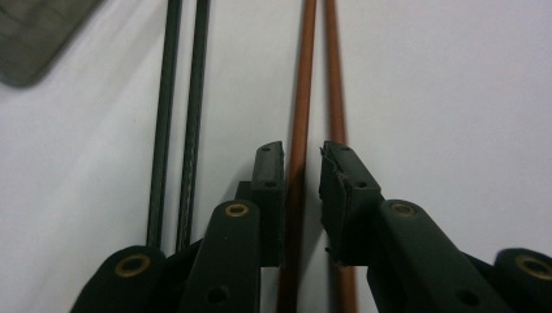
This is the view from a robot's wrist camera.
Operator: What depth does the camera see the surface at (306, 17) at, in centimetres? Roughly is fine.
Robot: 14 cm
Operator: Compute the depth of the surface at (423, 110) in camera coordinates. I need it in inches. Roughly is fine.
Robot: 5 in
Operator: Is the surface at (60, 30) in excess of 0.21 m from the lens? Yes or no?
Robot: no
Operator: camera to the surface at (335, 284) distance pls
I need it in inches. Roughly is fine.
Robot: 4 in
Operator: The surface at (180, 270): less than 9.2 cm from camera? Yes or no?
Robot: yes
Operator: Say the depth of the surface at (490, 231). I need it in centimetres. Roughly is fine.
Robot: 11 cm
